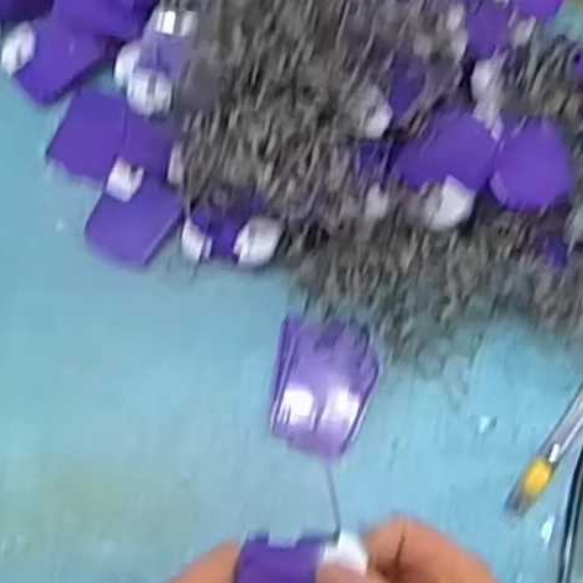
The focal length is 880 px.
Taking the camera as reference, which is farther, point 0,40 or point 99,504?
point 0,40

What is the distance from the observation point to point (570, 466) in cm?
49.0

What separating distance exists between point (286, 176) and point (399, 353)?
0.13m

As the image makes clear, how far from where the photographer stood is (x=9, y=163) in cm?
56.4

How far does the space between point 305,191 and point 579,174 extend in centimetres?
17.8

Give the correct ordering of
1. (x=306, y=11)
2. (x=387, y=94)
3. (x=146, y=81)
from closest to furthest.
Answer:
(x=306, y=11)
(x=387, y=94)
(x=146, y=81)

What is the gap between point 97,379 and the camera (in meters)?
0.52

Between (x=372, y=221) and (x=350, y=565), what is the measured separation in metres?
0.20

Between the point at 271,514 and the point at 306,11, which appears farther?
the point at 271,514

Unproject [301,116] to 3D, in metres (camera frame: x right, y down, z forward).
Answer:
(0.005, -0.094, 0.470)

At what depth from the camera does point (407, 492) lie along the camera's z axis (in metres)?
0.50

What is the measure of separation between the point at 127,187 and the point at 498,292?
233mm

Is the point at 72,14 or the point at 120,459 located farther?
the point at 72,14

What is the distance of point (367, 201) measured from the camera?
19.84 inches

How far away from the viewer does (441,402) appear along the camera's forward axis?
1.676ft

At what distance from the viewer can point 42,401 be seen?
511 millimetres

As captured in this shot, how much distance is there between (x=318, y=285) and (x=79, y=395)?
0.490ft

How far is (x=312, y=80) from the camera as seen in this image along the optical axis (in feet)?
1.52

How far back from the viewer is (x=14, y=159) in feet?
1.85

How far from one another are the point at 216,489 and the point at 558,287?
224 mm

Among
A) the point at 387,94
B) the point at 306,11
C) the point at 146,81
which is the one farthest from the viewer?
the point at 146,81

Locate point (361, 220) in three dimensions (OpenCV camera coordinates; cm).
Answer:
(4.0, -4.1, 50.2)

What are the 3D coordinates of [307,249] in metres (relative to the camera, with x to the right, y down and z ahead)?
(0.009, -0.025, 0.512)
